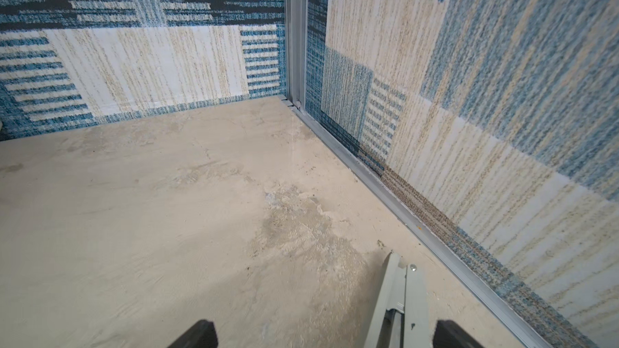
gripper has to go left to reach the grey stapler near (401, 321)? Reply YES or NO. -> NO
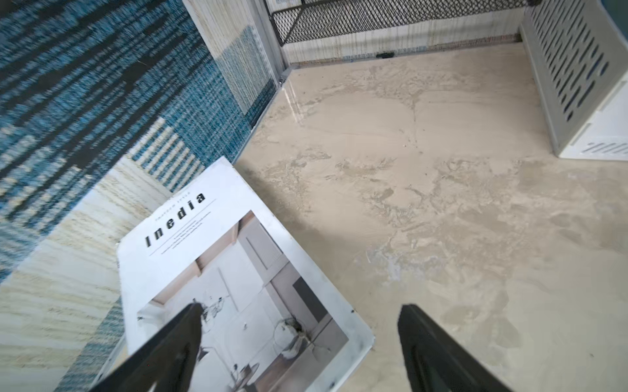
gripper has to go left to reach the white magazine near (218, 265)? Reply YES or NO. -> YES
